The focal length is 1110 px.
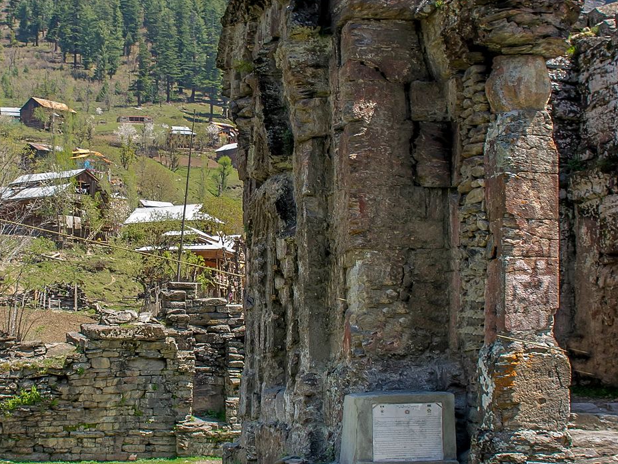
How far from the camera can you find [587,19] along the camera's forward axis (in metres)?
15.9

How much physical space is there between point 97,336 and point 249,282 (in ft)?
28.7

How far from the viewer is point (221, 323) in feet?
83.6

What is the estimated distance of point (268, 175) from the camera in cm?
1387

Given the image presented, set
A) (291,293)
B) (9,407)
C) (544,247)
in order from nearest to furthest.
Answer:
1. (544,247)
2. (291,293)
3. (9,407)

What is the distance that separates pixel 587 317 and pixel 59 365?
11.6 metres

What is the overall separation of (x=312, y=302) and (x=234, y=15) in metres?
4.61

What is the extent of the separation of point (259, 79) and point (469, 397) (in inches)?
205

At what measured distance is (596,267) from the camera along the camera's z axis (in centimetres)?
1510

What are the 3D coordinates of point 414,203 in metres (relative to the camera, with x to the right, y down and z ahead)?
(1.06, -0.30, 11.54)

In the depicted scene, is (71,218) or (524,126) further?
(71,218)

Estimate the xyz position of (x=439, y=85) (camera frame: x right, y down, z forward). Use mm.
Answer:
(1329, -1524, 11678)

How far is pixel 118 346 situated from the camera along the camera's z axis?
22769 millimetres

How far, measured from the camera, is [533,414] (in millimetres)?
9646

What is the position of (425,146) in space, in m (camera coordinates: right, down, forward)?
(1.17, -0.88, 11.57)

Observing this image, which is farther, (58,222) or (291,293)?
(58,222)

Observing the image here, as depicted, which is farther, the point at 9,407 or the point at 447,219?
the point at 9,407

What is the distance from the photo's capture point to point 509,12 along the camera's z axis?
1009cm

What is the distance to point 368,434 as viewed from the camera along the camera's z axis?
10392mm

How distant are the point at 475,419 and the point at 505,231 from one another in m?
1.70

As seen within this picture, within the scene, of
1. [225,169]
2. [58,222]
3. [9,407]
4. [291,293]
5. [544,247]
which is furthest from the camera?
[225,169]

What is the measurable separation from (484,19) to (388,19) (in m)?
1.70

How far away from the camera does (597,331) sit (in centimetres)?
1515
